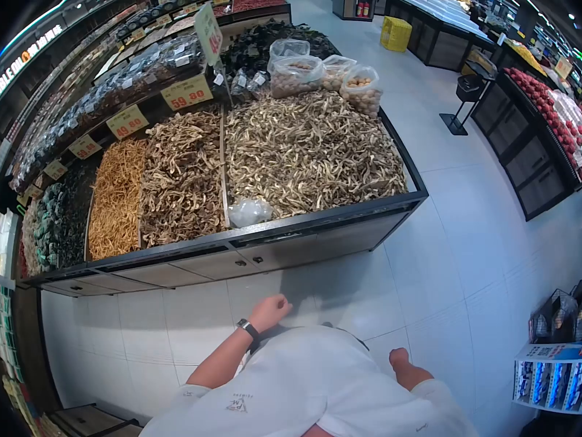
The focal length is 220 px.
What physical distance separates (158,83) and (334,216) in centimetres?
95.9

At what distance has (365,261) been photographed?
157.4cm

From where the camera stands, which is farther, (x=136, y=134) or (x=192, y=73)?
(x=136, y=134)

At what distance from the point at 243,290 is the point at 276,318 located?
108.7 cm

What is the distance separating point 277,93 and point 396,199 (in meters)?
0.671

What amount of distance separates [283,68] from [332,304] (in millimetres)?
1402

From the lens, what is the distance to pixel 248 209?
736 millimetres

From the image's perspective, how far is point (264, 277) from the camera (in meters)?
1.552

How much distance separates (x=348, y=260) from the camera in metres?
1.594

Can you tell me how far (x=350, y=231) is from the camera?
99.6cm

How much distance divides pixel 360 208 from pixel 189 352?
160.2cm

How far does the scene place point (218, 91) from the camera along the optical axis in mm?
913

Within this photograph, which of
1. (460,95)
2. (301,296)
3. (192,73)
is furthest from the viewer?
(460,95)

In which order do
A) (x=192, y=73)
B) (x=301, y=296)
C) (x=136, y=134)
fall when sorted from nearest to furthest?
1. (x=192, y=73)
2. (x=136, y=134)
3. (x=301, y=296)

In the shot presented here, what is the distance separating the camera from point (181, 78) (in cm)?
73.1

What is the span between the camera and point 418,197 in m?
0.806

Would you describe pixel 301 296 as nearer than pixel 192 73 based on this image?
No

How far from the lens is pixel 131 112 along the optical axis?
0.753 metres

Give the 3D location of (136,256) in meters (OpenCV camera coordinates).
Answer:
(-0.673, 0.157, 0.791)

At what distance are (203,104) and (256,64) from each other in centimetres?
36.1

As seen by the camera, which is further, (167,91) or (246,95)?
(246,95)

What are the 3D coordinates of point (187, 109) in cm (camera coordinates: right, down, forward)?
(-50.4, -53.0, 90.9)

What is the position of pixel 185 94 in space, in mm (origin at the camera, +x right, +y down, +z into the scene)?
(-470, -547, 793)
